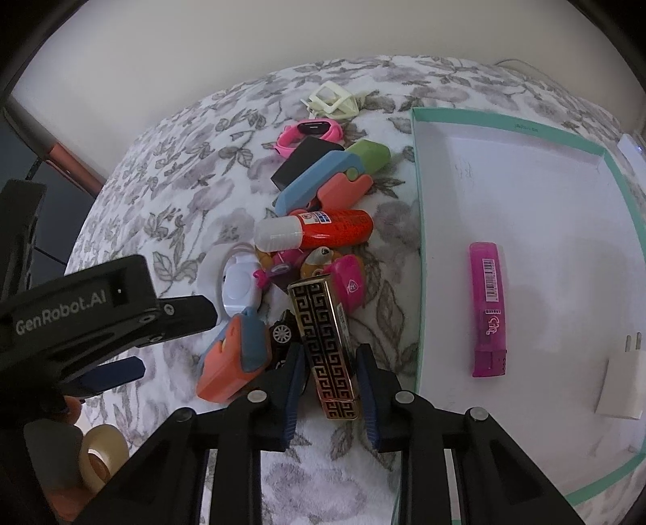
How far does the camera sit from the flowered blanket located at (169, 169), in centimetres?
Measured from the camera, the flowered blanket located at (169, 169) is 30.8cm away.
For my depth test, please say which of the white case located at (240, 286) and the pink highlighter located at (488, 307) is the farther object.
Seen from the camera, of the white case located at (240, 286) and the pink highlighter located at (488, 307) the further one is the white case.
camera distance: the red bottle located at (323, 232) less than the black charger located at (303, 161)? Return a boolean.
true
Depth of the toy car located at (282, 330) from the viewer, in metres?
Relative to the camera, the toy car located at (282, 330) sits at a depth of 0.127m.
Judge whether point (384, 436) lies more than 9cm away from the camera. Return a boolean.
false
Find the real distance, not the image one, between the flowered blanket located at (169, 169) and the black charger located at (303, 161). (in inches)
The flowered blanket located at (169, 169) and the black charger located at (303, 161) are 11.2in apart.
